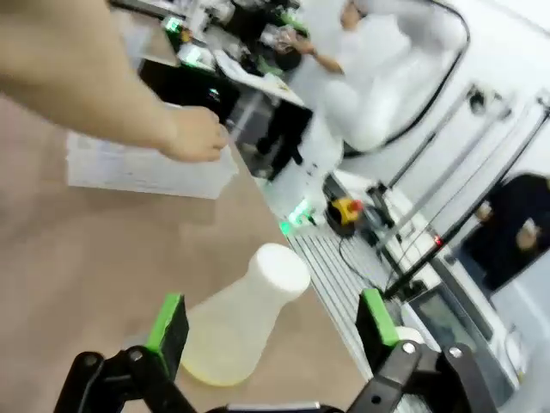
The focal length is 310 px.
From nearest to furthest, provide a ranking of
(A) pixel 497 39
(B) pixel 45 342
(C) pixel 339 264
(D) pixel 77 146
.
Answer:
(B) pixel 45 342 → (D) pixel 77 146 → (C) pixel 339 264 → (A) pixel 497 39

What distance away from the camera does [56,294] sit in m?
0.278

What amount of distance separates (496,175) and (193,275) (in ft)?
8.261

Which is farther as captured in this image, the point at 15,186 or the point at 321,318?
the point at 321,318

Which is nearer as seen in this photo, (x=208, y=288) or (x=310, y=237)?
(x=208, y=288)

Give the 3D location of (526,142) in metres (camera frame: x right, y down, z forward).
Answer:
(0.543, -0.150, 0.498)

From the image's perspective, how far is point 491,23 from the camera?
75.69 inches

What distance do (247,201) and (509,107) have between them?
30.33 inches

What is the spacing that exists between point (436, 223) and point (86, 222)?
2.669m

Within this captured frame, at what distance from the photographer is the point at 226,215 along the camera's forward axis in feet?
1.795

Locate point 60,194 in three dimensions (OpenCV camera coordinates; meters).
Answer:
(-0.310, -0.026, 0.377)

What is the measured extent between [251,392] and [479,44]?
308.2 cm

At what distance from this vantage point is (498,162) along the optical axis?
202.1 centimetres

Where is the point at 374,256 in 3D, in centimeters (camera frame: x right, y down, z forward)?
(34.0, 15.2, 101.4)

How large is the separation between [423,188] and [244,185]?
2.389 m

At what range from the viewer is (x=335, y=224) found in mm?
998

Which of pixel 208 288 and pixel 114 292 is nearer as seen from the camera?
pixel 114 292

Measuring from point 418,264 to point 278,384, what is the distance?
1.632 ft

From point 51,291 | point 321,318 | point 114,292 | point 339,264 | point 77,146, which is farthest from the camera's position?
point 339,264

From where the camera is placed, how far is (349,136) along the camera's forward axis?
2.336 ft

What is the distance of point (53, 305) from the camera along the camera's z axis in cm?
26.8

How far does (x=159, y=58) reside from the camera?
1.381 meters

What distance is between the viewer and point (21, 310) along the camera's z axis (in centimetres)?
23.8
